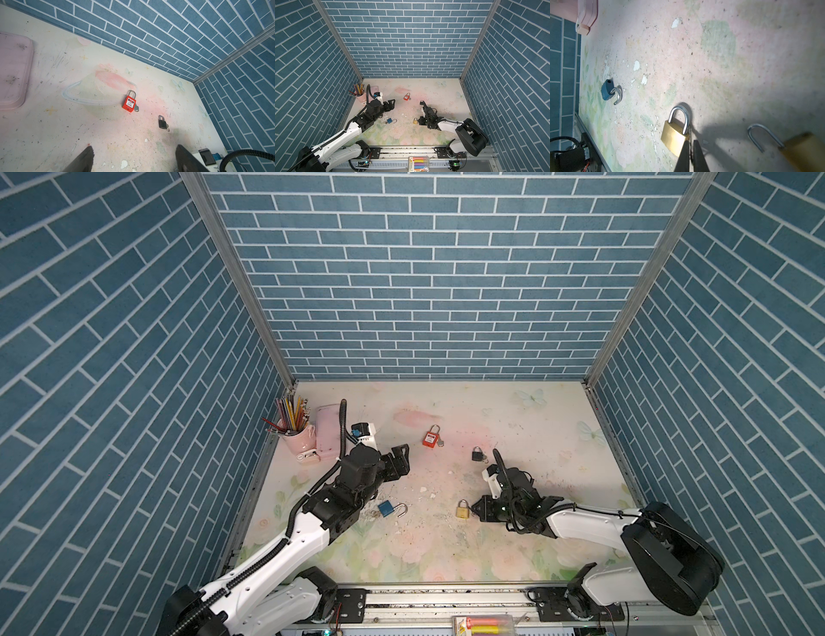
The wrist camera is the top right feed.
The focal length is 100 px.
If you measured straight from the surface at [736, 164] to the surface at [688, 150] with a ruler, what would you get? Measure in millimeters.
Estimated: 45 mm.
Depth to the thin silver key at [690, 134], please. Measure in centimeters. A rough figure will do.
Around 11 cm.
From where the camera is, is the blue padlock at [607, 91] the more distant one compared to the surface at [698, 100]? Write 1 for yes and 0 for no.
1
